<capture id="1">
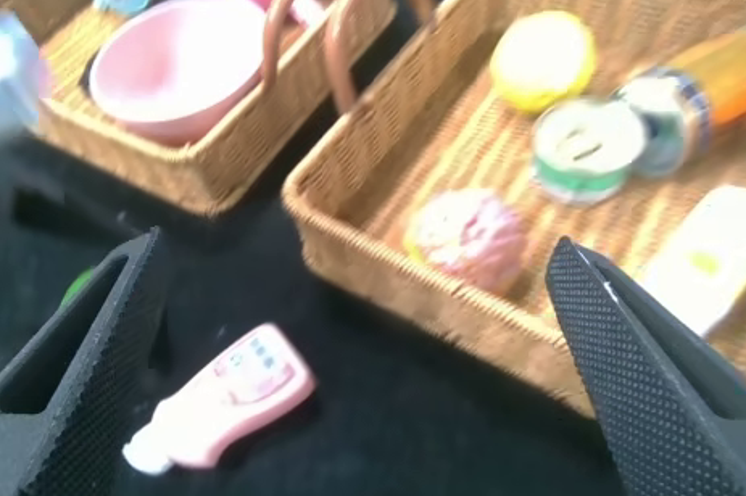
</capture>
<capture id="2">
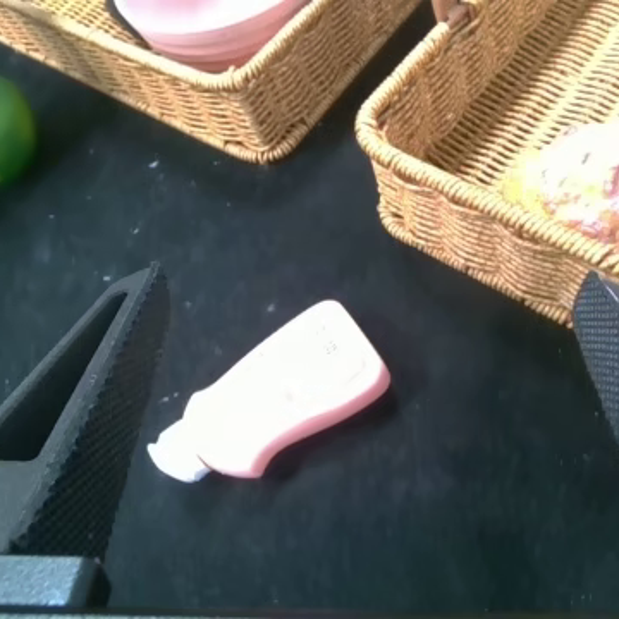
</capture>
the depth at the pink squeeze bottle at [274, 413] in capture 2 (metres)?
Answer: 0.252
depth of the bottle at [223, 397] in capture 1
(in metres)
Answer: 0.309
